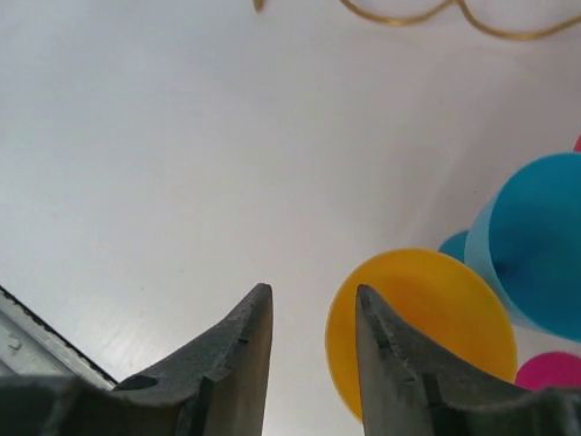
lens-to-spot at pixel (71, 276) distance: 15.3 in.
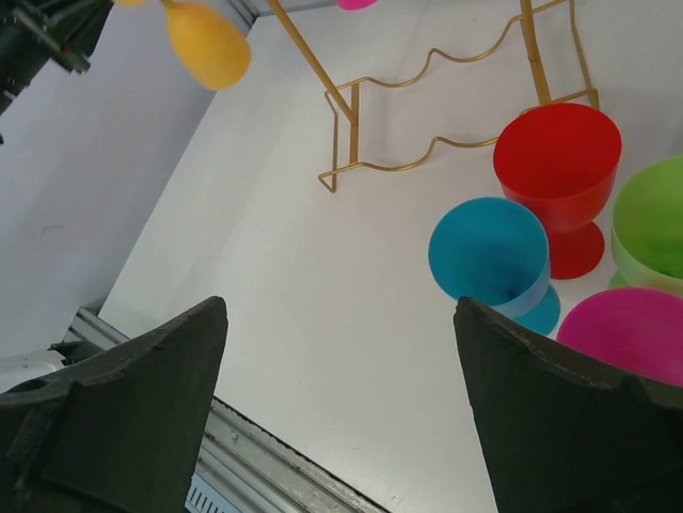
lens-to-spot at pixel (587, 250) distance: 16.2 in.
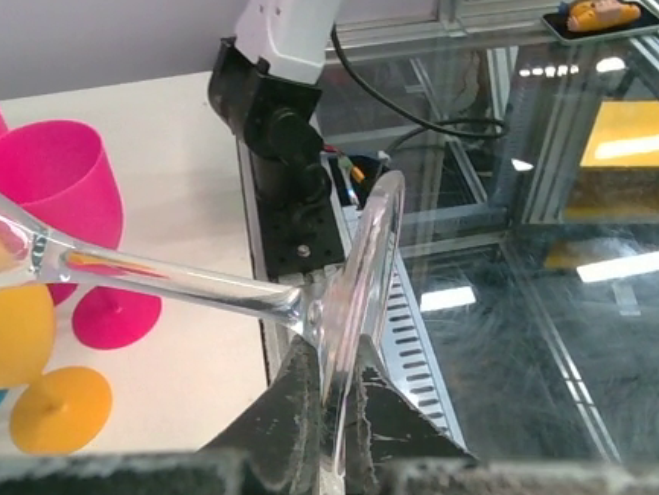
lens-to-spot at pixel (510, 61) distance: 28.9 in.
